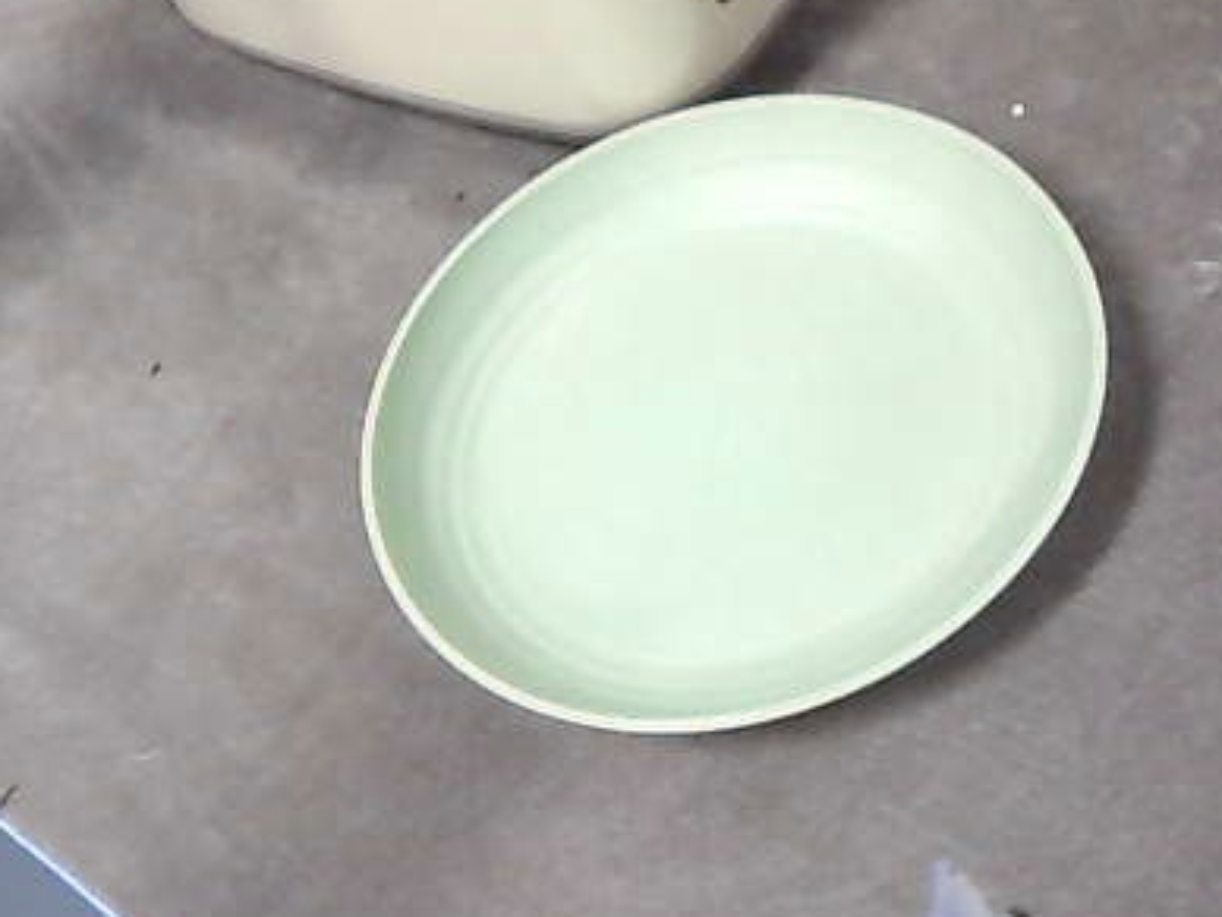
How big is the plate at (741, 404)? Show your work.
Physical span: about 19.5 cm
Opposite edges: (388, 586), (1075, 242)
Span in pixels = sqrt((1075 - 388)^2 + (586 - 242)^2) = 768 px
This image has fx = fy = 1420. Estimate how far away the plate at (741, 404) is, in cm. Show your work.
Distance from the camera = focal length * physical span / span in pixels = 1420 * 19.5 / 768 = 36.1 cm
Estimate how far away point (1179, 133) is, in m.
0.387
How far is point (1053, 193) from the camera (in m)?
0.393
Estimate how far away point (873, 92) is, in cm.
43.1
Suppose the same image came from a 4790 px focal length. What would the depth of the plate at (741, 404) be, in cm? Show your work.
Distance from the camera = focal length * physical span / span in pixels = 4790 * 19.5 / 768 = 121.6 cm
